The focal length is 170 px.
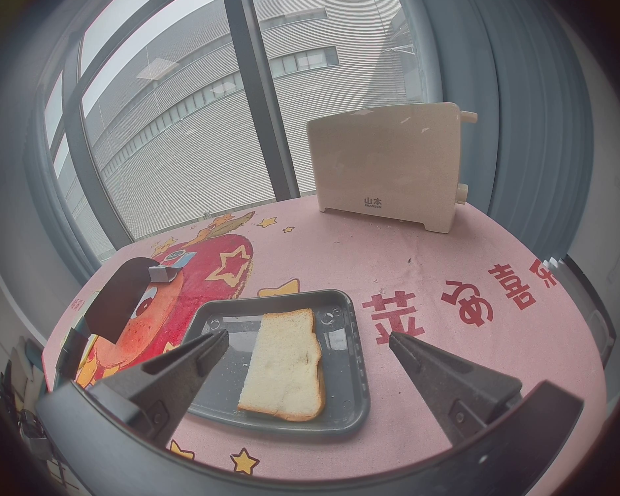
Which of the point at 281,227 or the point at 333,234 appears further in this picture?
the point at 281,227

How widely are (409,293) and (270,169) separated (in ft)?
2.030

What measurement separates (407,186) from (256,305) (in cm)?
22.5

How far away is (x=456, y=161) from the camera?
14.6cm

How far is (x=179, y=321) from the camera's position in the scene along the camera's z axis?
0.540 feet

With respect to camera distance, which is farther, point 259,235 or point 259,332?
point 259,235

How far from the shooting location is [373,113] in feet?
0.552

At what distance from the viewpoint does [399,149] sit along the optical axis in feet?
0.581

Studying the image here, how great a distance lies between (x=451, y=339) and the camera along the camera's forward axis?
0.324 ft

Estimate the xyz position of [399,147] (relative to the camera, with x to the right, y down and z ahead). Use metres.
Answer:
(0.107, -0.122, 0.176)

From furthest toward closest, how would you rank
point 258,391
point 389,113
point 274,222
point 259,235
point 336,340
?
point 274,222 → point 259,235 → point 389,113 → point 336,340 → point 258,391

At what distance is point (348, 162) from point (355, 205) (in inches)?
2.56

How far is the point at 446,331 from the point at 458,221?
193 millimetres

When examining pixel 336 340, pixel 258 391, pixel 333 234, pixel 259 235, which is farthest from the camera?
pixel 259 235

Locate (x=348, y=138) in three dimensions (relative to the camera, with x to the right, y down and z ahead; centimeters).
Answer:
(5.2, -14.7, 20.6)

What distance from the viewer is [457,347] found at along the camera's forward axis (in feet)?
0.302

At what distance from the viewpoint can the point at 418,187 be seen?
0.188 meters

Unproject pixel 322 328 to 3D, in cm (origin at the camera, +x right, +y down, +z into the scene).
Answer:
(1.0, 6.5, 13.2)

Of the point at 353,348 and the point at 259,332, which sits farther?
the point at 259,332

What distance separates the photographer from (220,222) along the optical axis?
0.398 meters

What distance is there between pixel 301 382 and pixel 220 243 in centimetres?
28.1

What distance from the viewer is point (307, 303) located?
0.150m

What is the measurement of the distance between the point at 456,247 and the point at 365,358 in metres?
0.173
